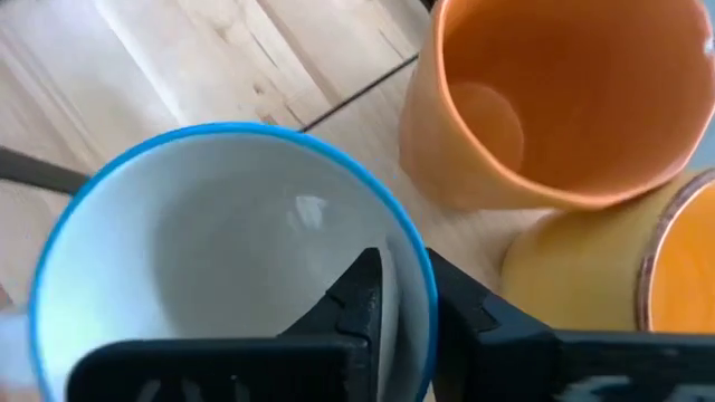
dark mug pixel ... dark mug not visible
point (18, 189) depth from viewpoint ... 0.21 metres
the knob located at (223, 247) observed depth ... not found
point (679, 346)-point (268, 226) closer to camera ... point (679, 346)
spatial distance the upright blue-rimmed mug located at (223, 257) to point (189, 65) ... 0.18 metres
